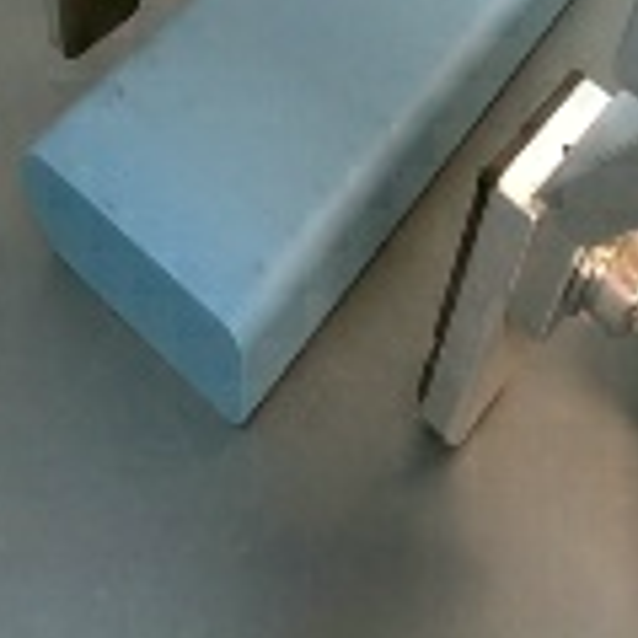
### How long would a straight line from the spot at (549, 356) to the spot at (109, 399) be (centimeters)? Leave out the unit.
7.4

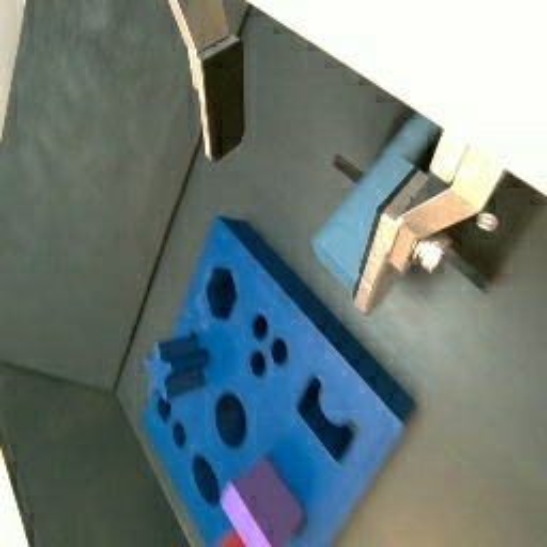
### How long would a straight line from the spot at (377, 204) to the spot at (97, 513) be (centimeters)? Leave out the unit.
45.0

